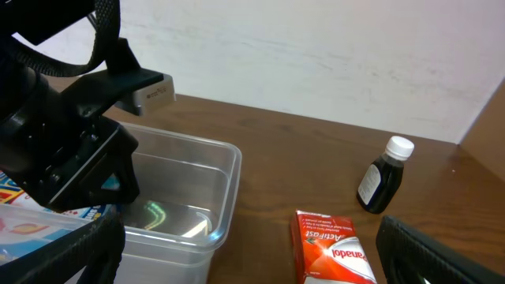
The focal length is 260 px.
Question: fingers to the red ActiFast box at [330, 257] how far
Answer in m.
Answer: 0.189 metres

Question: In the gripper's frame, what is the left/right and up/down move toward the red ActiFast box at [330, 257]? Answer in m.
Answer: right: 0.077 metres, down: 0.135 metres

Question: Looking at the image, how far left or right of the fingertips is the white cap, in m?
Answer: right: 0.191 metres

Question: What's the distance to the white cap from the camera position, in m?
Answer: 0.327 metres

